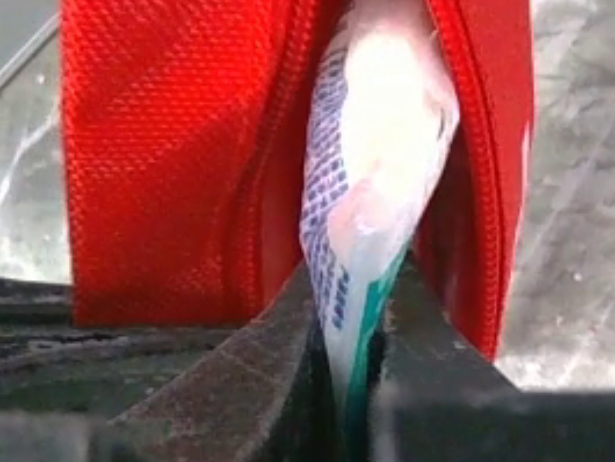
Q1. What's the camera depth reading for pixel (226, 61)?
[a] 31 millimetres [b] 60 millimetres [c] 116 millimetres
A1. c

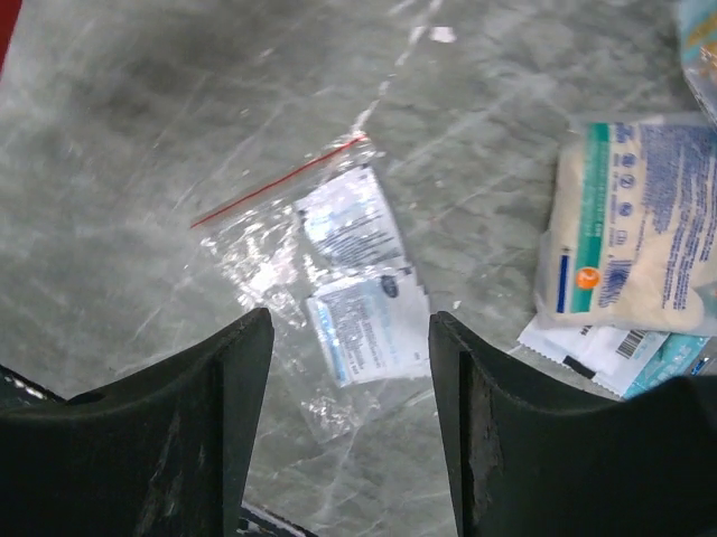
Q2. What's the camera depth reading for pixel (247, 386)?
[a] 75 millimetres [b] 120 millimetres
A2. b

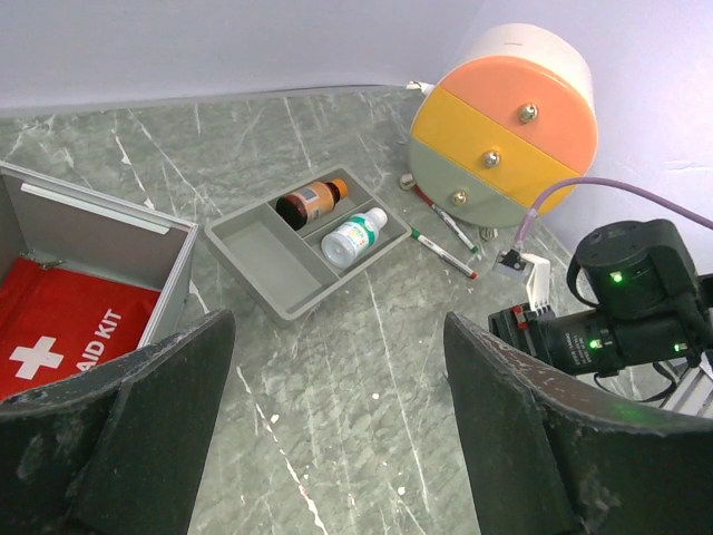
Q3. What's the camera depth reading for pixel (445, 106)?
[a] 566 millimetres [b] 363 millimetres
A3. a

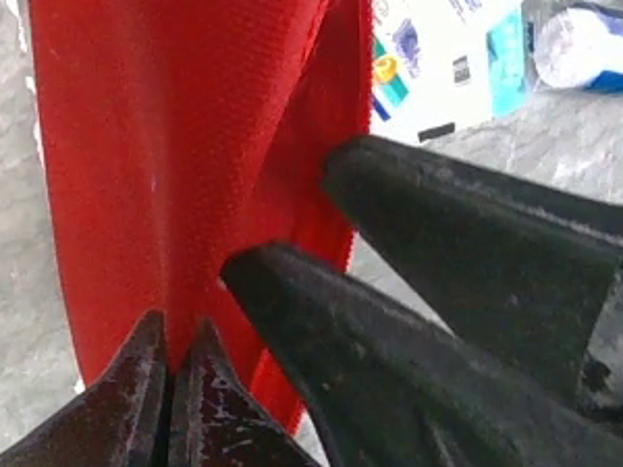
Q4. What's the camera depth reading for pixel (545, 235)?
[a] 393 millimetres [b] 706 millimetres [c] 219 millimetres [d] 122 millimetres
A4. d

